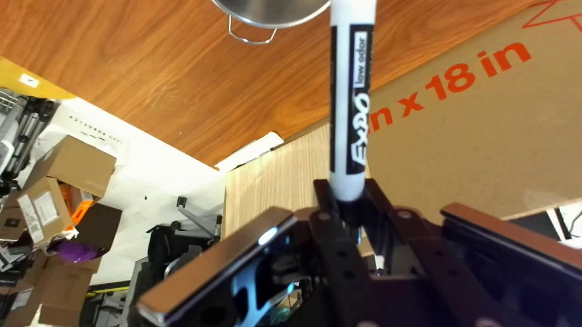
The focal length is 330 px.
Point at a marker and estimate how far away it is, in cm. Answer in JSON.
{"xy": [346, 117], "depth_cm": 13.7}
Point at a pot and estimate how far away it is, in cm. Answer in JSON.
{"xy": [267, 14], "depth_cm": 23.6}
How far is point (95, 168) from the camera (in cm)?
147.1
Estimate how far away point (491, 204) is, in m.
0.26
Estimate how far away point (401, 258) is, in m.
0.11
